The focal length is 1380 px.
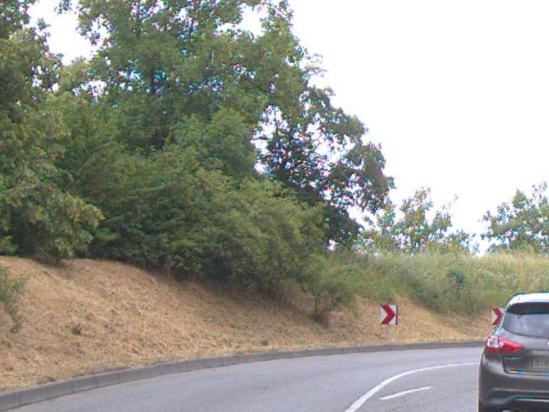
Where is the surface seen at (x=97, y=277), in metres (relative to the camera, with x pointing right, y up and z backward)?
(-3.67, -1.46, -29.79)

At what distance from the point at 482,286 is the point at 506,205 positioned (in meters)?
31.8

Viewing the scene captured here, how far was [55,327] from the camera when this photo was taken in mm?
24602

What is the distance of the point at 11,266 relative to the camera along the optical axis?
87.9ft

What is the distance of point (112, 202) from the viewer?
34.0 m

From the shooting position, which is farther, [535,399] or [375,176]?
[375,176]

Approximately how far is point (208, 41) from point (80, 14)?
484 centimetres

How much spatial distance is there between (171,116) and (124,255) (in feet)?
25.2

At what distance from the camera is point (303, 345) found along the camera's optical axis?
104 feet

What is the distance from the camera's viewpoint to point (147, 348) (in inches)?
1050

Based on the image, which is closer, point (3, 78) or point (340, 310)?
point (3, 78)

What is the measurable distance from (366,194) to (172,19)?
9.49m

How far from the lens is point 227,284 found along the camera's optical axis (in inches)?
1403

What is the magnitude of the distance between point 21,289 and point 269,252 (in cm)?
1269

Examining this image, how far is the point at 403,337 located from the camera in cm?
3975

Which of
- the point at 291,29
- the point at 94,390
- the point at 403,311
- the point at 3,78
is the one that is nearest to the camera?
the point at 94,390

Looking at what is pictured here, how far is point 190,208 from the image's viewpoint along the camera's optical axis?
33.8 metres

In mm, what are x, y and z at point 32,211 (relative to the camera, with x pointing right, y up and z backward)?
(-4814, -136, -28778)

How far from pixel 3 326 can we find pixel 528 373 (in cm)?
1118

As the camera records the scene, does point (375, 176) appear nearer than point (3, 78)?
No

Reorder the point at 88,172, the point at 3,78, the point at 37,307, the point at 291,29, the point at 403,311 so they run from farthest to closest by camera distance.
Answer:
the point at 403,311
the point at 291,29
the point at 88,172
the point at 37,307
the point at 3,78

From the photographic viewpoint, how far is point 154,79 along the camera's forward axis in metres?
40.7

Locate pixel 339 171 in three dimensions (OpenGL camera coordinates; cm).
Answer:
(214, 106, -4515)
